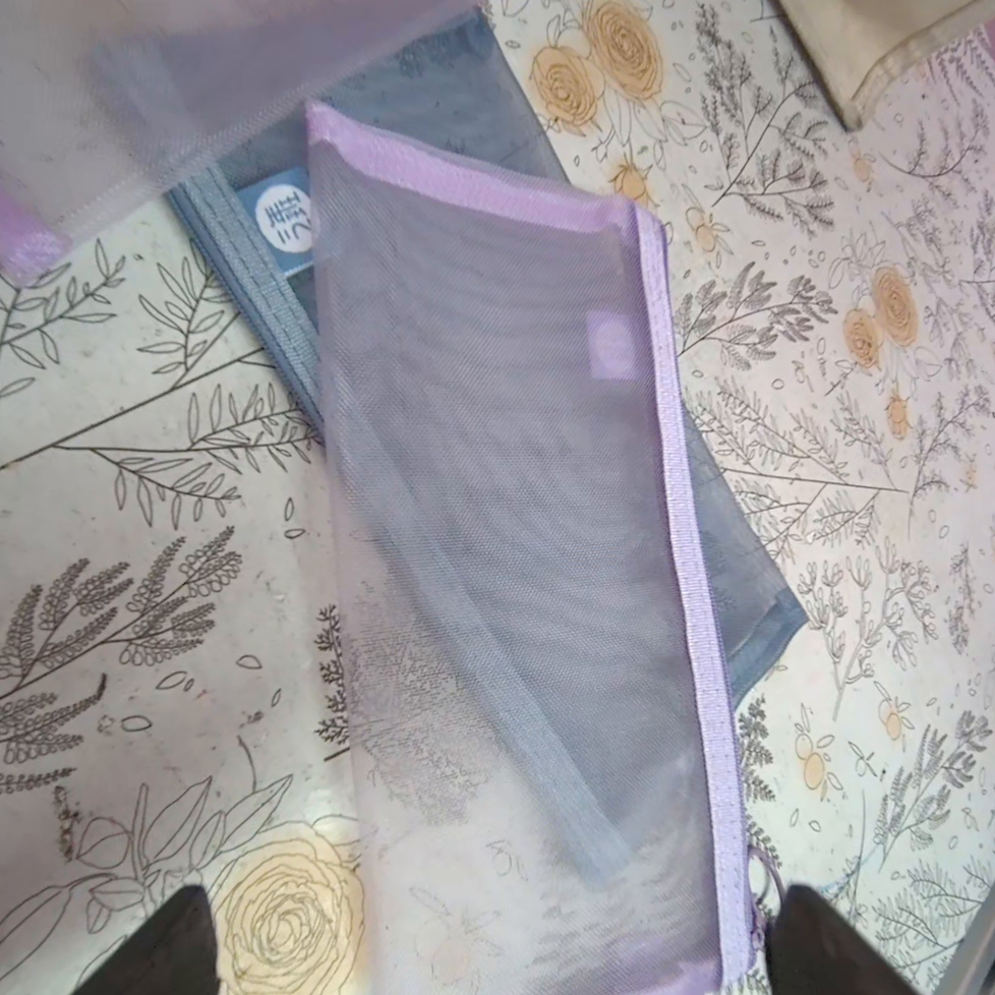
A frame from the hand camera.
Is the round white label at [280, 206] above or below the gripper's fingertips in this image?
The round white label at [280, 206] appears above the gripper's fingertips in the image.
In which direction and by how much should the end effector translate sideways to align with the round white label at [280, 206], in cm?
Looks like 5.6 cm to the left.
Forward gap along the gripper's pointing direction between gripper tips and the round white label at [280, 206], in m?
Approximately 0.124 m.
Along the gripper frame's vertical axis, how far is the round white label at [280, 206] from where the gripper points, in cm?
Shift 7.7 cm up.
